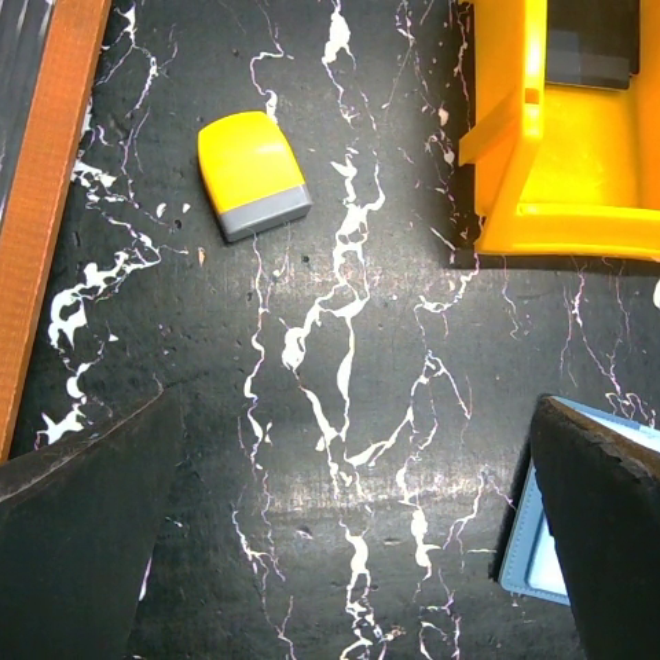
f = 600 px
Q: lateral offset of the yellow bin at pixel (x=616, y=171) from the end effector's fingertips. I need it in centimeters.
14.8 right
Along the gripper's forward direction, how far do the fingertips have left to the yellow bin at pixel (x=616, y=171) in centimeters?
20.5
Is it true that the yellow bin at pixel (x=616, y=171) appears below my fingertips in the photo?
no
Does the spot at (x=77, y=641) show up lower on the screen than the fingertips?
yes
